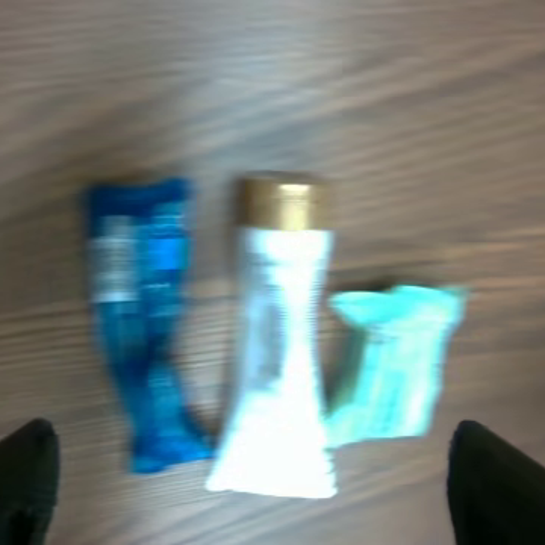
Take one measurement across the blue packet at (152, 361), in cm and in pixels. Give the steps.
Physical size ~ 17.5 cm
Edges: (135, 187), (163, 468)
Size in the image = sqrt((163 - 135)**2 + (468 - 187)**2) = 282 px
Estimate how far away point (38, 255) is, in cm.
29.2
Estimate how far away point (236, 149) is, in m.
0.290
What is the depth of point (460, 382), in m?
0.355
